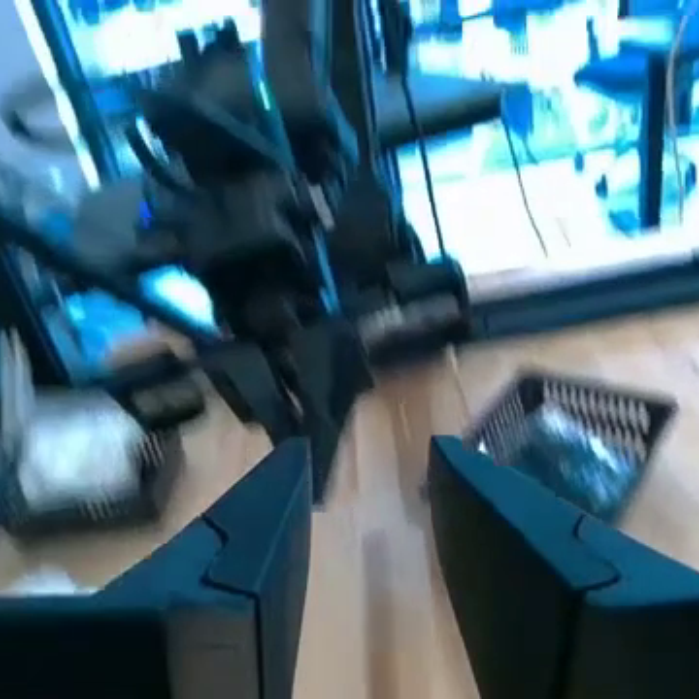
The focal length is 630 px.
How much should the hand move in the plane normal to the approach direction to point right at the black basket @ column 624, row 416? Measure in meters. 0.202 m right, then 0.143 m down
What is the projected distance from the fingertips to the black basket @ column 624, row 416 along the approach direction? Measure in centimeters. 30.2 cm
